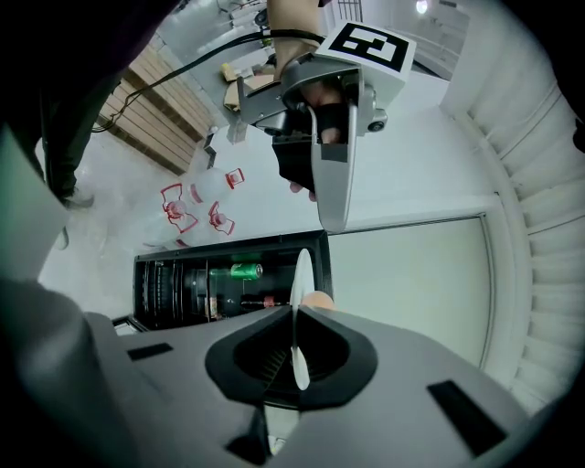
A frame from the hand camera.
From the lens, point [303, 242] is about 31 cm away.
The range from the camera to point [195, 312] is 67 cm.
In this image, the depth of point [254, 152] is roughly 109 cm.
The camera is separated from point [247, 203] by 98 cm.
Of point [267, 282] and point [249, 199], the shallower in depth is point [267, 282].
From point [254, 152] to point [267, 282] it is 110 cm.
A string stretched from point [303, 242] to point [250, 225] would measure 71 cm.
